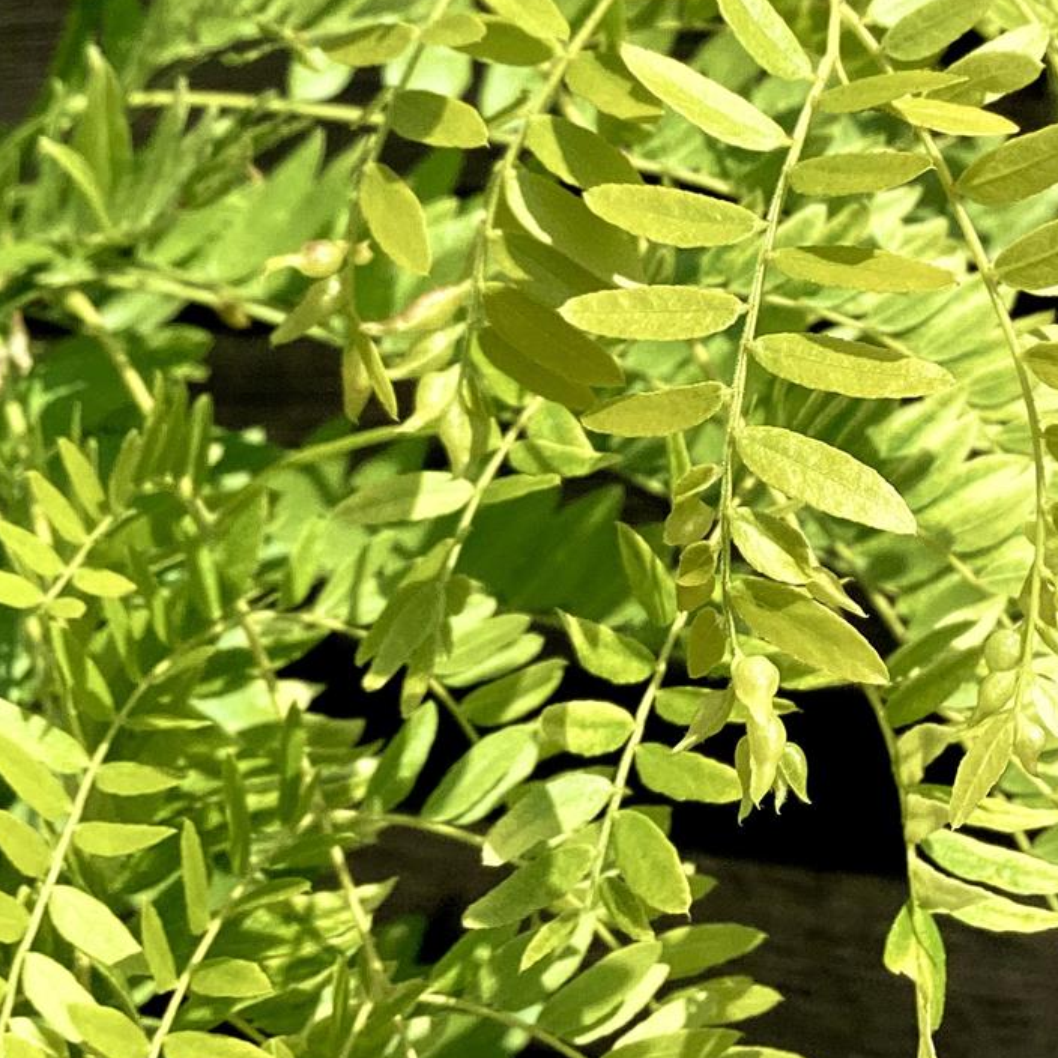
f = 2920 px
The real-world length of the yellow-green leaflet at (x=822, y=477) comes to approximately 2.8cm.
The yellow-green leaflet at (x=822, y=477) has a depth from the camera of 42.7cm.
